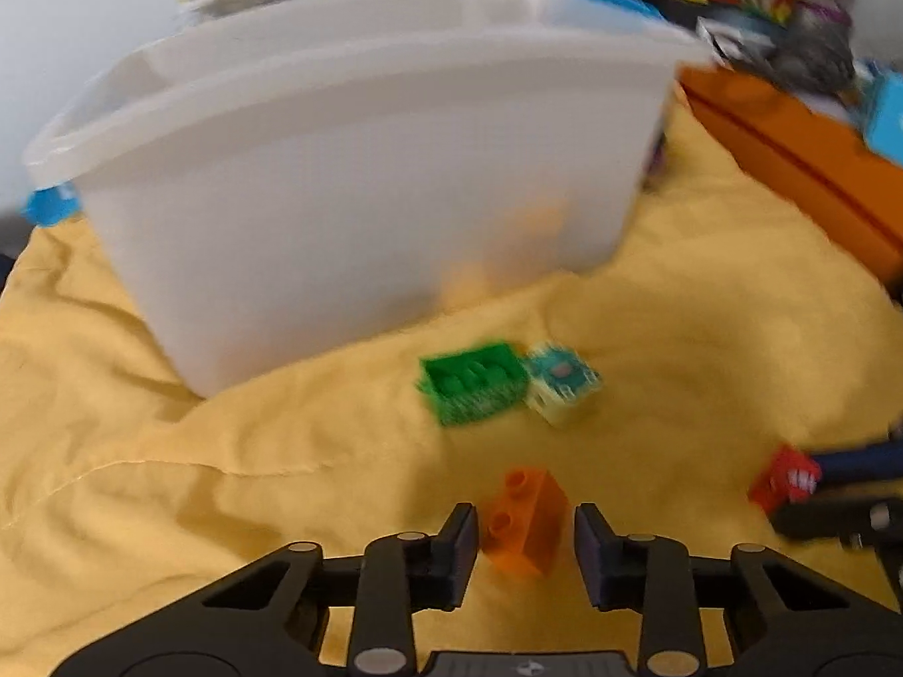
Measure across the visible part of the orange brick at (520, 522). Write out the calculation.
Physical size ≈ 3.5 cm
Edges: (505, 574), (537, 467)
Size in pixels = √((537 − 505)² + (574 − 467)²) = 112 px
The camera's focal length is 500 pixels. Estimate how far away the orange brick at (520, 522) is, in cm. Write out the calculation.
Depth = focal length × physical size ÷ size in pixels = 500 × 3.5 ÷ 112 = 15.6 cm
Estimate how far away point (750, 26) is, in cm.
38.2
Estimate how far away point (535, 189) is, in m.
0.19
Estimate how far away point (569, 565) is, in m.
0.15
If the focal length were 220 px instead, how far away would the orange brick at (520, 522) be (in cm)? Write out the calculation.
Depth = focal length × physical size ÷ size in pixels = 220 × 3.5 ÷ 112 = 6.9 cm
